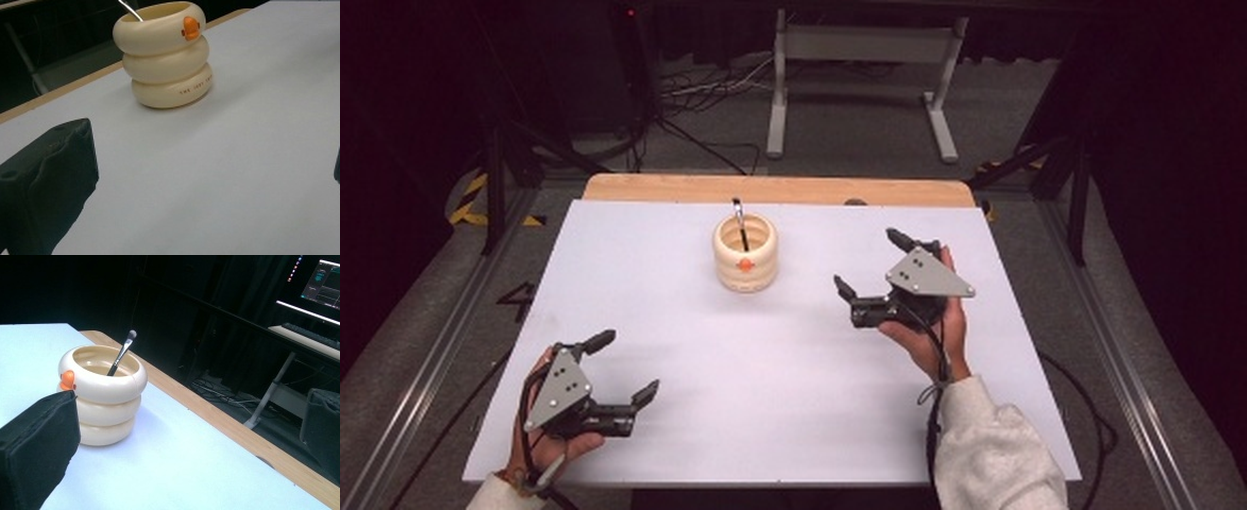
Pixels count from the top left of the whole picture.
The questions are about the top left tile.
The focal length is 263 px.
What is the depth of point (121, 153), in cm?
25.6
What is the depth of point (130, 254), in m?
0.168
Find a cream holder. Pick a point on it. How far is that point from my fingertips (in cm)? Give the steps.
Where the fingertips would meet: pixel (221, 156), depth ~ 11.2 cm
Cream holder: pixel (163, 53), depth ~ 26.8 cm
Forward = object depth - fingertip depth = 26.8 - 11.2 = 15.6 cm
Right of the fingertips ~ -4.4 cm
Down from the fingertips ~ -9.6 cm
Total distance = sqrt(forward**2 + right**2 + down**2) = sqrt(15.6**2 + (-4.4)**2 + (-9.6)**2) = 18.8 cm
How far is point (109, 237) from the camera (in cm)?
18.0
